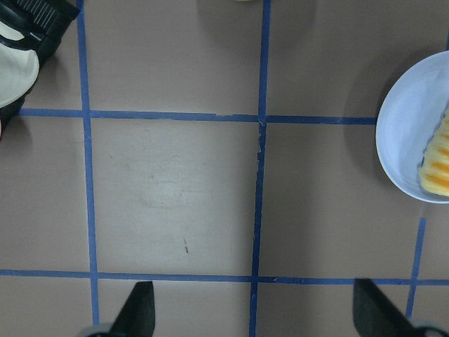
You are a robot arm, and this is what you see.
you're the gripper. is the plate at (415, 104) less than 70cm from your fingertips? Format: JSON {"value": true}
